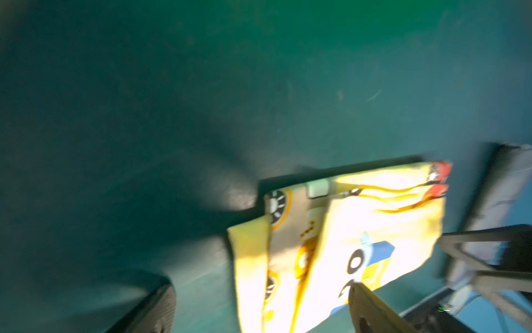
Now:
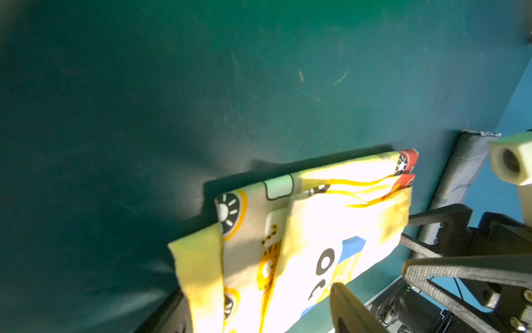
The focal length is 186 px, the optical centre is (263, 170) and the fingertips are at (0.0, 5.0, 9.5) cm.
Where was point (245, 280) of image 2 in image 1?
[285, 267]
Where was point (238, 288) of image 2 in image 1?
[279, 273]
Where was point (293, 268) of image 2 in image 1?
[327, 263]
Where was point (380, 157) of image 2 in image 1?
[411, 167]
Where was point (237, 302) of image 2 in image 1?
[277, 285]
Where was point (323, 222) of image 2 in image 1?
[356, 224]
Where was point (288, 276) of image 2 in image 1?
[321, 269]
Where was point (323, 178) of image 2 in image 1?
[356, 183]
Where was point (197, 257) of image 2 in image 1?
[250, 240]
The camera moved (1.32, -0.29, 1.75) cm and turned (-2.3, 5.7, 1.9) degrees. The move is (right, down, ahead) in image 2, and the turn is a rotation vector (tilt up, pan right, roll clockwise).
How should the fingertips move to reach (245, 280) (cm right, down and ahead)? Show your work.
Same point in image 1: (285, 267)
Lens distortion: small
With the camera's turn undone = (285, 267) rotated by (2.3, -5.7, -1.9) degrees = (269, 257)
Shift in x = 269 - 245 = 24 px
Pixels from centre = 269 - 263 = 6 px
Depth = (focal length * move right - pixels from centre * move ahead) / shift = (186 * 1.32 - 6 * 1.75) / 24 = (245.52 - 10.5) / 24 = 235.02 / 24 = 9.8 cm
Right of the camera ≈ -1.0 cm
Down from the camera ≈ 5.4 cm
Offset = (right, down, depth) - fingertips = (-1.0, 5.4, 9.8) - (0.0, 5.0, 9.5) = (-1.0, 0.4, 0.3) cm
Between the fingers? yes
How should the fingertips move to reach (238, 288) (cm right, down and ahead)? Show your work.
Same point in image 1: (279, 273)
Lens distortion: small
With the camera's turn undone = (279, 273) rotated by (2.3, -5.7, -1.9) degrees = (264, 263)
Shift in x = 264 - 238 = 26 px
Pixels from centre = 264 - 263 = 1 px
Depth = (focal length * move right - pixels from centre * move ahead) / shift = (186 * 1.32 - 1 * 1.75) / 26 = (245.52 - 1.75) / 26 = 243.77 / 26 = 9.4 cm
Right of the camera ≈ -1.3 cm
Down from the camera ≈ 5.5 cm
Offset = (right, down, depth) - fingertips = (-1.3, 5.5, 9.4) - (0.0, 5.0, 9.5) = (-1.3, 0.5, -0.1) cm
Between the fingers? yes
